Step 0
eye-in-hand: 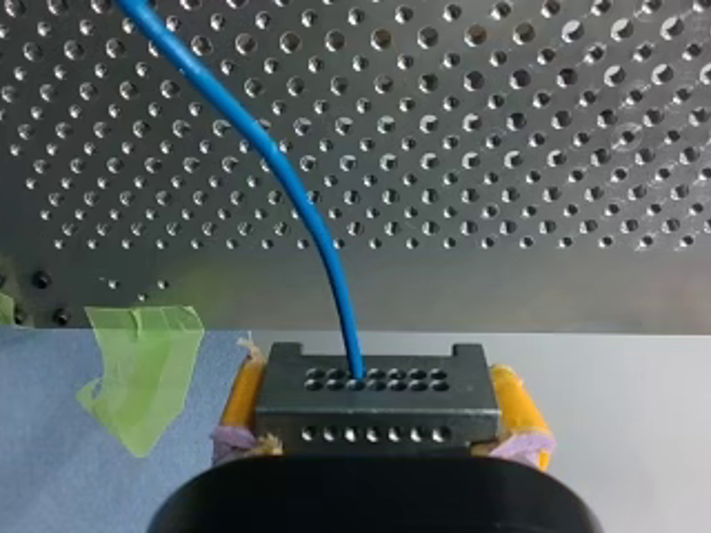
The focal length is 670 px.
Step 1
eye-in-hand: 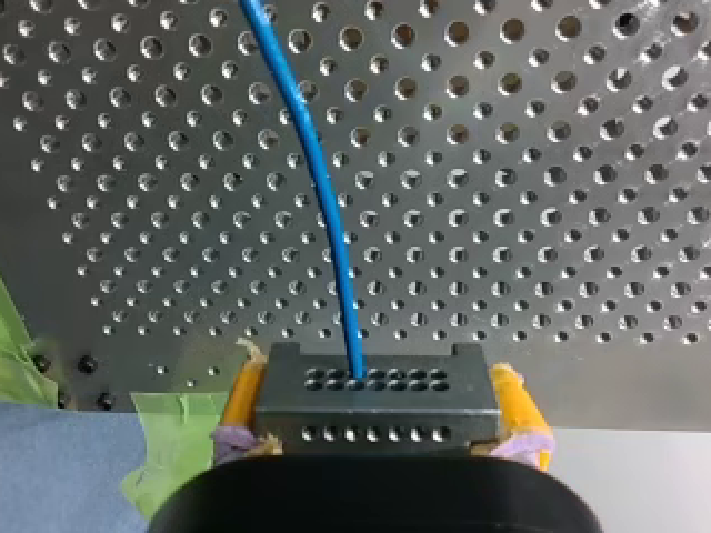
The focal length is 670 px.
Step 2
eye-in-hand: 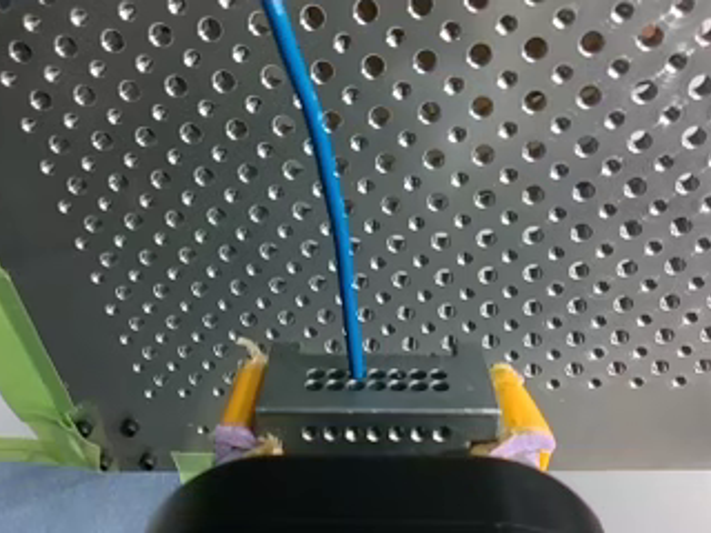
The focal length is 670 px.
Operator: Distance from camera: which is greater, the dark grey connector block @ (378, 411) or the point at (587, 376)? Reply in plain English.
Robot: The point at (587, 376) lies farther out.
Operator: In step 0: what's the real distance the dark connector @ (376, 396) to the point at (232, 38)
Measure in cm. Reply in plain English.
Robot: It's about 23.1 centimeters.
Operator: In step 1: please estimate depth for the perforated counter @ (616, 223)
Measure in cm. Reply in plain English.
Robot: About 29.0 centimeters from the camera.
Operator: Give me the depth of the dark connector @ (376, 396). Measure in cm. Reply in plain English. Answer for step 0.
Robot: Approximately 11.3 centimeters.
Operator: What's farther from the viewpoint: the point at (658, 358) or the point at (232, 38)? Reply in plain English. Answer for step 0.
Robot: It's the point at (658, 358).
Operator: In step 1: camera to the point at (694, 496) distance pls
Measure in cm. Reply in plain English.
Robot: The point at (694, 496) sits about 41.9 centimeters away.
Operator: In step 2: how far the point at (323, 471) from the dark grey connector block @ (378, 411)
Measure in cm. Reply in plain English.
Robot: Roughly 3.1 centimeters in a straight line.
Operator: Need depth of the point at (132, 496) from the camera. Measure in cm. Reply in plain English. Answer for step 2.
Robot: It's 50.2 centimeters away.
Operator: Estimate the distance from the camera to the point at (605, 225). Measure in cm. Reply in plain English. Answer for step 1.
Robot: 29.1 centimeters or so.
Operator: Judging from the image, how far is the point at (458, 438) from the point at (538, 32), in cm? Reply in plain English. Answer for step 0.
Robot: I get 22.2 centimeters.
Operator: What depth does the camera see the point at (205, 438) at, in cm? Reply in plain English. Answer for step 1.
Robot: Depth: 40.9 centimeters.
